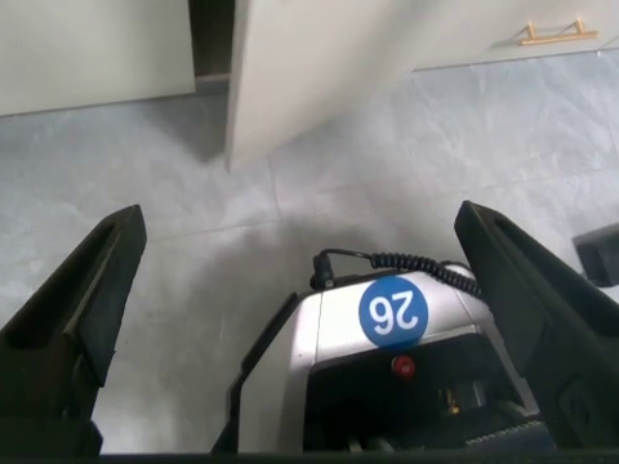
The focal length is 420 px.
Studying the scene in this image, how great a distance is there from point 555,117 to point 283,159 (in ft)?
2.06

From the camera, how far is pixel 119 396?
27.82 inches

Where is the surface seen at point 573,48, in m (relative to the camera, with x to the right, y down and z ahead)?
(0.527, -0.369, 0.895)

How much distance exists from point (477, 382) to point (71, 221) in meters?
0.70

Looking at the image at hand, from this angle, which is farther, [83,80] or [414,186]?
[414,186]

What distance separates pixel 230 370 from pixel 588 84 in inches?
39.65

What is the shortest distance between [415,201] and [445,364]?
0.39 m

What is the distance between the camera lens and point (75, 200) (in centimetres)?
71.9

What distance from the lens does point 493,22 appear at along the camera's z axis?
27.28 inches

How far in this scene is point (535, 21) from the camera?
0.72 m

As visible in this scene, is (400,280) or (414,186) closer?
(400,280)

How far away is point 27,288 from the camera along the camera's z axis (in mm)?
684

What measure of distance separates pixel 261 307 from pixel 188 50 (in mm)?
447

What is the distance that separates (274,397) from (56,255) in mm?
464

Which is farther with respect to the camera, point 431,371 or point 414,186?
point 414,186

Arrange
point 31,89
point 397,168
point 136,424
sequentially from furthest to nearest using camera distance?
point 397,168
point 136,424
point 31,89

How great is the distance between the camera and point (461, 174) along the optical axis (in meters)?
0.92

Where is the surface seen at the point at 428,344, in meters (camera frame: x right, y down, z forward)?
(0.161, 0.154, 0.585)

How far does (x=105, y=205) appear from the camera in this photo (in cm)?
73.0

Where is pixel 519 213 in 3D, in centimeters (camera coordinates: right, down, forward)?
(44.7, -3.9, 94.4)

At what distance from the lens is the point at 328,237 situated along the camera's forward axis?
0.83 metres

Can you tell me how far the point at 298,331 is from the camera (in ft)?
1.78

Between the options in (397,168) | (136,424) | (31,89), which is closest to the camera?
(31,89)
